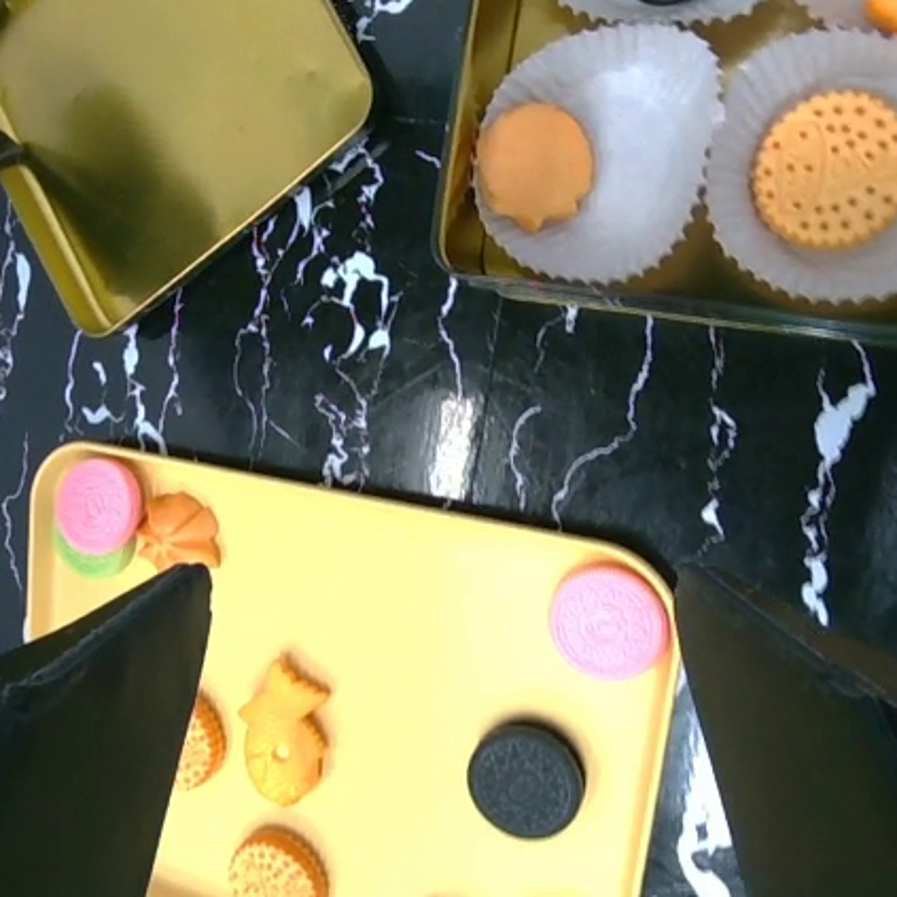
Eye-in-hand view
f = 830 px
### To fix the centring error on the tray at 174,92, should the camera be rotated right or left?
left

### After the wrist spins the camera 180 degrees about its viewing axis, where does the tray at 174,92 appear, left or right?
right

